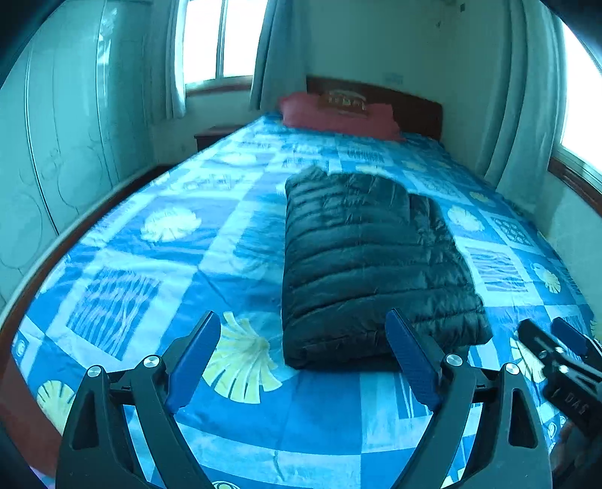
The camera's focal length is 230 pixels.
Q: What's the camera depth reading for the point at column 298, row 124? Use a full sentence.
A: From the viewpoint of this photo, the point at column 298, row 124 is 1.27 m away.
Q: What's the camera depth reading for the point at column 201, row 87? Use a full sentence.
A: From the viewpoint of this photo, the point at column 201, row 87 is 1.52 m away.
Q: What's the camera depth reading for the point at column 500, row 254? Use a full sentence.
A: From the viewpoint of this photo, the point at column 500, row 254 is 0.44 m away.
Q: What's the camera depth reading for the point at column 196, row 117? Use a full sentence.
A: From the viewpoint of this photo, the point at column 196, row 117 is 1.67 m away.
